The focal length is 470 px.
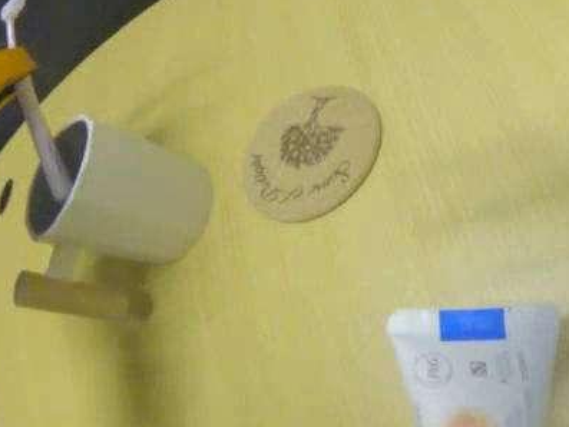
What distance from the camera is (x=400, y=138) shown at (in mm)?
231

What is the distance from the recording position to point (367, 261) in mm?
215

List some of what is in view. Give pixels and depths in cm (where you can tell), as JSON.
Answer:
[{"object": "wooden handle", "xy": [78, 295]}, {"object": "round cork coaster", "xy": [311, 154], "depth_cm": 25.6}, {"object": "toothpaste tube", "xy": [476, 417], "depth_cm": 9.0}, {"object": "white cup", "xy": [128, 205], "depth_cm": 24.3}, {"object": "toothbrush", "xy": [32, 111]}]

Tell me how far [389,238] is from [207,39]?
306 millimetres

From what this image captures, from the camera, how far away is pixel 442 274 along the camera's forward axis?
0.190m

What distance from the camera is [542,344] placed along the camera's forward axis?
89mm

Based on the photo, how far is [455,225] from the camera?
7.70 inches

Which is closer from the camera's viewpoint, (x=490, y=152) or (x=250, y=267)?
(x=490, y=152)

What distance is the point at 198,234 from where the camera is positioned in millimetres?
290

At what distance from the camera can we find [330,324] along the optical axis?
21.5 centimetres

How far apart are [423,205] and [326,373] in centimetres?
10.1

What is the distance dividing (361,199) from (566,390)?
141mm

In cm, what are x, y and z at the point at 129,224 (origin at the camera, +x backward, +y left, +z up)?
(-25.0, 8.9, -0.2)

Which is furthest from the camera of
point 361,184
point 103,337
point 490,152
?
point 103,337

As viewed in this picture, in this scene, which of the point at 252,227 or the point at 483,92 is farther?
the point at 252,227

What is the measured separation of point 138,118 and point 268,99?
0.169 metres

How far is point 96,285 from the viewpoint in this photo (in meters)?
0.272

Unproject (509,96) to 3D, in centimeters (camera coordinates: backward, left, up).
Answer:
(-20.6, -10.5, 7.1)
